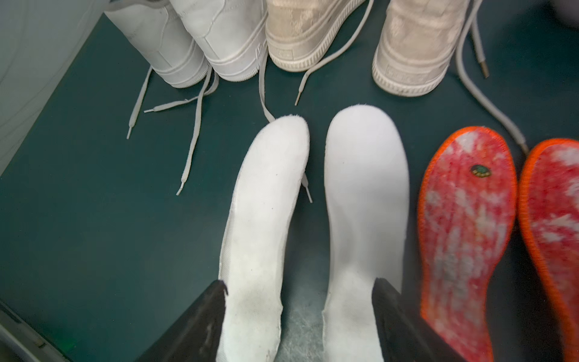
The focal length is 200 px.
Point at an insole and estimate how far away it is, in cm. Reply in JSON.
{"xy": [365, 163], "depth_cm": 20.8}
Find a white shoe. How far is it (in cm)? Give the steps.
Pixel: (423, 25)
Edge pixels: (381, 33), (452, 53)
Apparent size = √((452 - 381)² + (53 - 33)²) = 74 px
Actual size ≈ 7.1 cm
Depth = focal length × actual size / apparent size = 200 × 7.1 / 74 = 19.2 cm
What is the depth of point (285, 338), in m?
0.201
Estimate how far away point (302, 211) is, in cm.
23.1
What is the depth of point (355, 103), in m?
0.252
